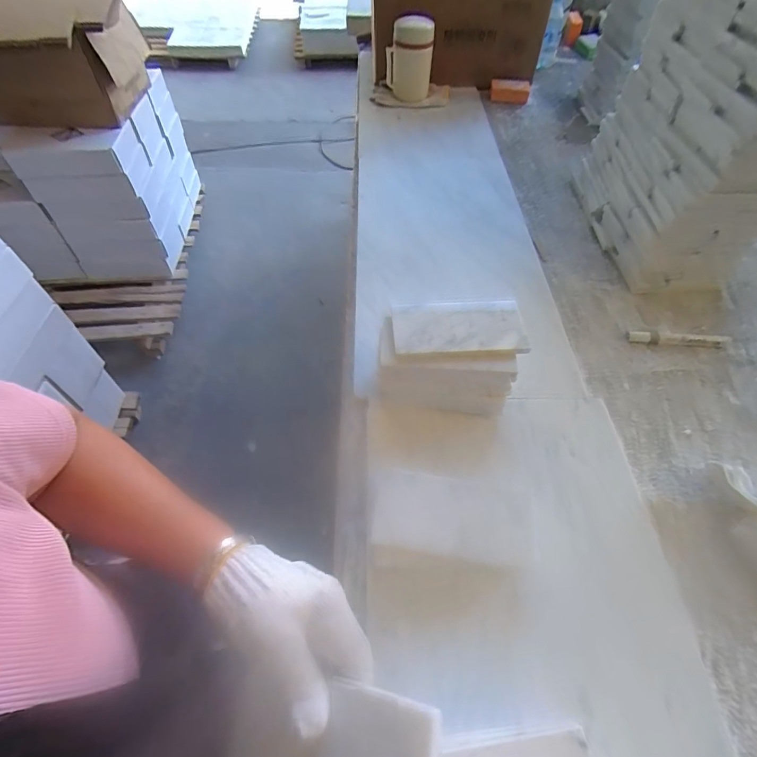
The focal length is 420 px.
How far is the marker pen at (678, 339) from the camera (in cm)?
60.3
